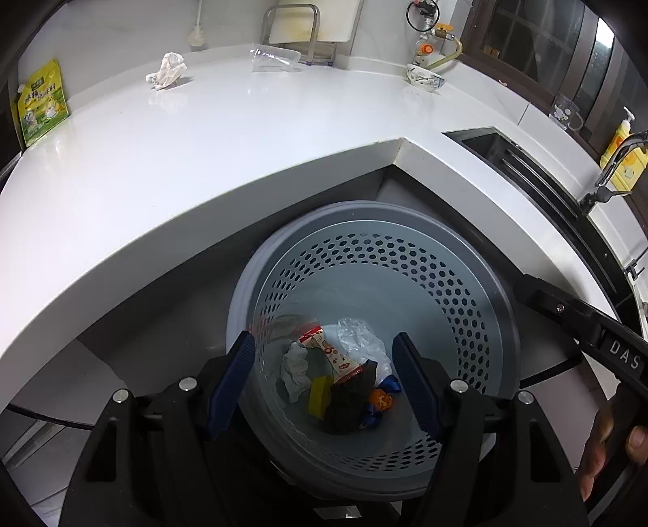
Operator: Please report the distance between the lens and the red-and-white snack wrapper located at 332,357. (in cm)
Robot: 36.0 cm.
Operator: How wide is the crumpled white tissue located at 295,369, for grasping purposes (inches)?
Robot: 1.7 in.
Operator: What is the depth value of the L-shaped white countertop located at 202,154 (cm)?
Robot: 14.7 cm.
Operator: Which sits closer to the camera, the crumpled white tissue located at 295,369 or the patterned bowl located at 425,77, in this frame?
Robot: The crumpled white tissue.
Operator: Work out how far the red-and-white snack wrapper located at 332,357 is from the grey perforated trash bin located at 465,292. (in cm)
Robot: 21.2 cm.
